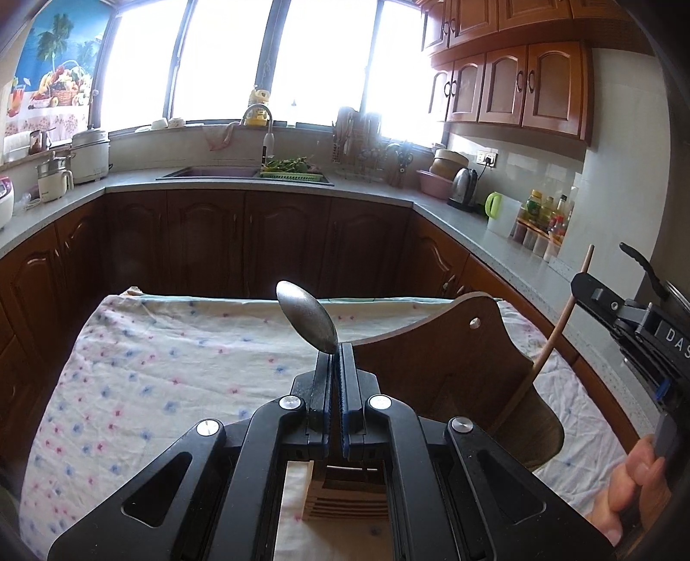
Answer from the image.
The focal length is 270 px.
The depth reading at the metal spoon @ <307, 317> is 10 centimetres.
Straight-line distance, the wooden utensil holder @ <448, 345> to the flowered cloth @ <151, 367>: 30 centimetres.
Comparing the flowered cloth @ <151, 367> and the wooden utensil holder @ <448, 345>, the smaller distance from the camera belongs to the wooden utensil holder.
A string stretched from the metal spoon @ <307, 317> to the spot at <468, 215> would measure 127 centimetres.
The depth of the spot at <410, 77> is 140 centimetres.
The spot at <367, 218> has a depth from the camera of 112 centimetres.
